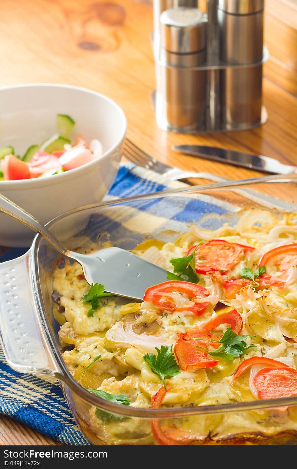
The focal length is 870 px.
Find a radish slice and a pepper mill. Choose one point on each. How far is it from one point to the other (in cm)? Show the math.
Radish slice: at (76, 157), depth ≈ 71.6 cm
Pepper mill: at (182, 69), depth ≈ 81.5 cm
Gap across the image ≈ 12.9 cm
Depth gap = 81.5 − 71.6 = 9.9 cm
Distance = √(gap across the image² + depth gap²) = √(12.9² + 9.9²) = 16.3 cm
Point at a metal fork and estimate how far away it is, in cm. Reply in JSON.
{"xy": [185, 175], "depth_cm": 77.7}
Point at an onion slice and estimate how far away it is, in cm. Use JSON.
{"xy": [133, 338], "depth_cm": 58.1}
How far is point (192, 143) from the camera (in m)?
0.848
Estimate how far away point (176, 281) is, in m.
0.617
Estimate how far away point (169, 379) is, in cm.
55.2
